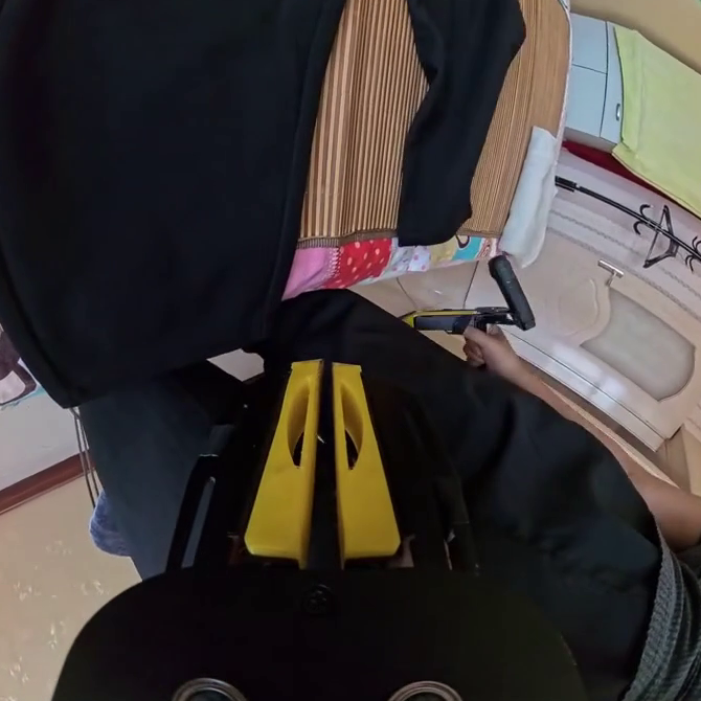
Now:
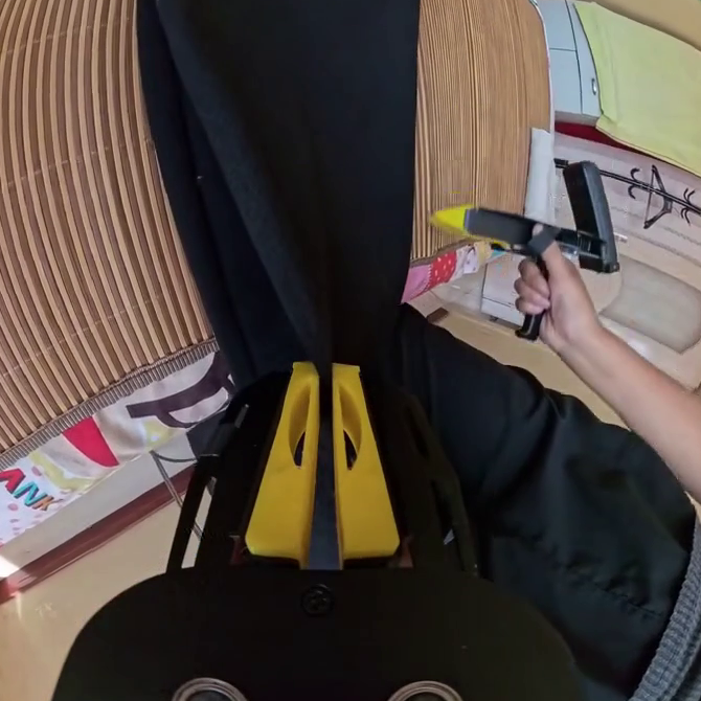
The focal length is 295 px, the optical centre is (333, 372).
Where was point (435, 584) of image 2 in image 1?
on the gripper
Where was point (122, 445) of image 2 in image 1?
moved
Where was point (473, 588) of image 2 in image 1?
on the gripper
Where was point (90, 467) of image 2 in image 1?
moved
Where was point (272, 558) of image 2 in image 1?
on the gripper
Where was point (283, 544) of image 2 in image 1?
on the gripper
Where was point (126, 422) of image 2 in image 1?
moved
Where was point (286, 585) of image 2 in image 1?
on the gripper
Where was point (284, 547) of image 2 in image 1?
on the gripper
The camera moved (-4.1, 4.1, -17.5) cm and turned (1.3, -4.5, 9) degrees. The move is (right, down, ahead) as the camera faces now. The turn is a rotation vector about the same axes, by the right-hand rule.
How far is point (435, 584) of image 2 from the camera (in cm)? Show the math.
Same point in image 1: it moves with the camera, so can't triangulate
Depth ≈ 4.8 cm
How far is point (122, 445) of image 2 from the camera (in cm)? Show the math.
Same point in image 1: it moved, so can't triangulate
Depth ≈ 20.2 cm
